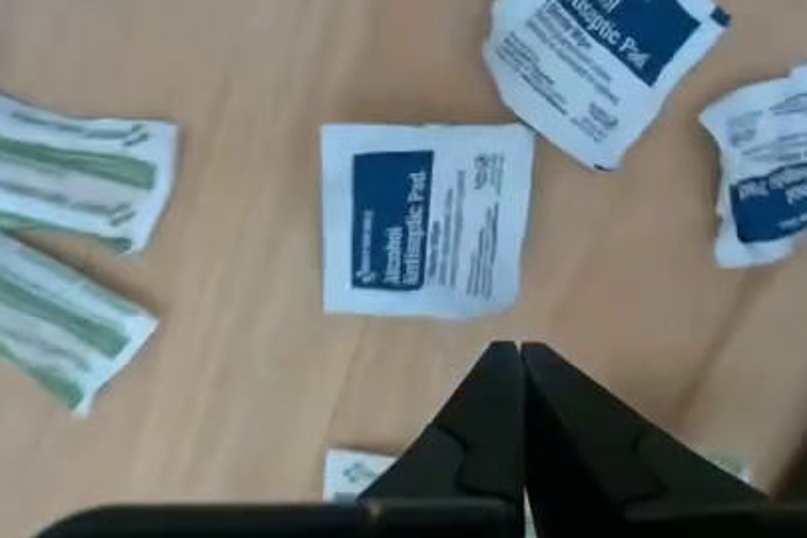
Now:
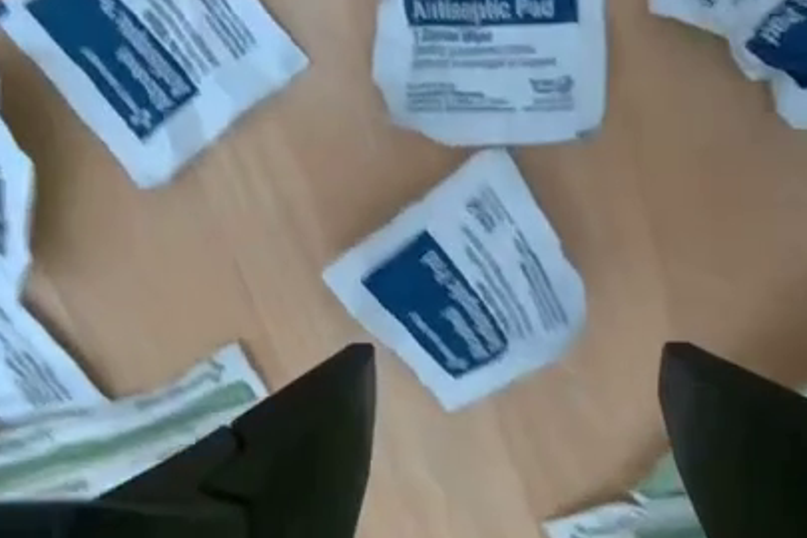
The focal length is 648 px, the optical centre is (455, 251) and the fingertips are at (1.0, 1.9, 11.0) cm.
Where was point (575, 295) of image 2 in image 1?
[509, 283]
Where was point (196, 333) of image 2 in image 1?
[138, 92]
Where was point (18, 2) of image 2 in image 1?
out of view
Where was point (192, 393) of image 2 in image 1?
[89, 142]
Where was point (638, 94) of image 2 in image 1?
[643, 168]
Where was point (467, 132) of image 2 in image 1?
[523, 103]
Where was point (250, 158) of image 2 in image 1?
out of view
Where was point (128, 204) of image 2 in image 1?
out of view
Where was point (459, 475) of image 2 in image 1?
[290, 368]
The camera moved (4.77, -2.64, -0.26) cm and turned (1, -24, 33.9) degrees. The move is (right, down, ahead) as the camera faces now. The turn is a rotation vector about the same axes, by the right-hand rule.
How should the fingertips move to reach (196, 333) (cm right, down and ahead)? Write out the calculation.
In image 1: (138, 92)
Lens distortion: small
Without the rotation = (138, 92) rotated by (-1, 24, -33.9) degrees = (392, 228)
Disparity in x = 392 - 196 = 196 px
Pixels from centre = 392 - 455 = -63 px
Depth = (focal length * move right - pixels from centre * move ahead) / disparity = (648 * 4.77 - (-63) * (-0.26)) / 196 = (3090.96 - 16.38) / 196 = 3074.58 / 196 = 15.7 cm
Right of the camera = (x - centre x) * depth / focal length = (196 - 455) * 15.7 / 648 = -6.3 cm
Down from the camera = (y - centre y) * depth / focal length = (333 - 251) * 15.7 / 648 = 2.0 cm
Offset = (right, down, depth) - fingertips = (-6.3, 2.0, 15.7) - (1.0, 1.9, 11.0) = (-7.3, 0.1, 4.7) cm
Is that point where the fingertips would close? no
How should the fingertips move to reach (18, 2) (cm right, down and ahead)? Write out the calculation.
In image 1: out of view, so can't triangulate
Depth ~ 13.4 cm
Right of the camera ~ -9.2 cm
Down from the camera ~ -5.2 cm
Offset = (right, down, depth) - fingertips = (-9.2, -5.2, 13.4) - (1.0, 1.9, 11.0) = (-10.2, -7.1, 2.4) cm
Is that point where the fingertips would close? no
